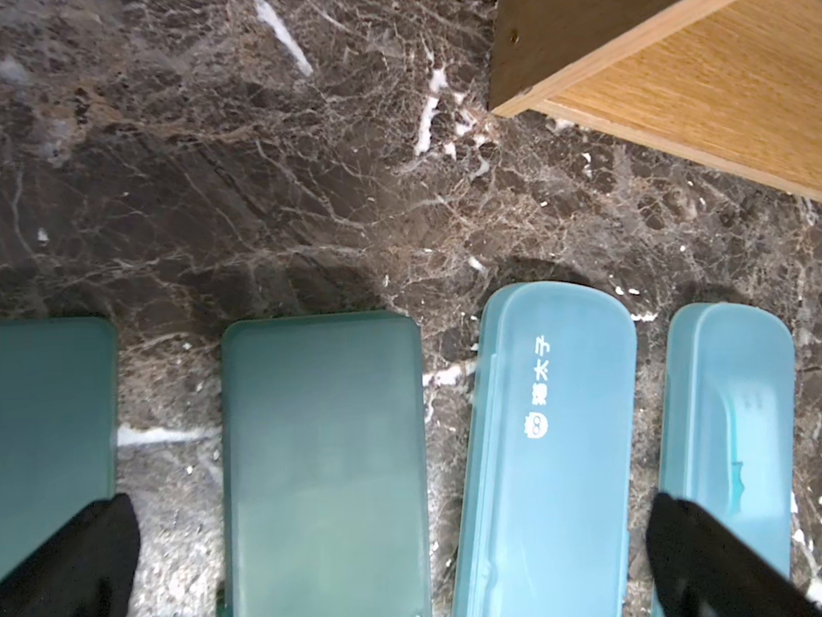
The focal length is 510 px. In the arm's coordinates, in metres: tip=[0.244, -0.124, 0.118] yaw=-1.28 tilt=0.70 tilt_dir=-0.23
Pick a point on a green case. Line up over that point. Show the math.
Green case: at (324, 462)
Spot straight below the gripper: (310, 430)
Offset right in the picture ≈ 0.005 m
Offset up in the picture ≈ -0.010 m
Picture right, in the arm's axes = (cos(yaw), sin(yaw)) = (cos(-1.28), sin(-1.28)) = (0.287, -0.958)
Picture up, in the arm's axes = (-sin(yaw), cos(yaw)) = (0.958, 0.287)
Move = offset right × picture right + offset up × picture up = 0.005 × (0.287, -0.958) + (-0.010) × (0.958, 0.287) = (-0.008, -0.008) m
Goal = tip + move = (0.244, -0.124) + (-0.008, -0.008) = (0.236, -0.132) m
Length of the move = √((-0.008)² + (-0.008)²) = 0.011 m
Lined up before the move (within 0.02 m)? 0.011 < 0.02, so yes
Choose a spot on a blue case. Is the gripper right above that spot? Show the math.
Blue case: at (545, 501)
Spot straight below the gripper: (310, 430)
Offset right in the picture ≈ 0.097 m
Offset up in the picture ≈ -0.035 m
Picture right, in the arm's axes = (cos(yaw), sin(yaw)) = (cos(-1.28), sin(-1.28)) = (0.287, -0.958)
Picture up, in the arm's axes = (-sin(yaw), cos(yaw)) = (0.958, 0.287)
Move = offset right × picture right + offset up × picture up = 0.097 × (0.287, -0.958) + (-0.035) × (0.958, 0.287) = (-0.006, -0.103) m
Goal = tip + move = (0.244, -0.124) + (-0.006, -0.103) = (0.238, -0.227) m
Length of the move = √((-0.006)² + (-0.103)²) = 0.103 m
Lined up (within 0.02 m)? 0.103 ≥ 0.02, so no
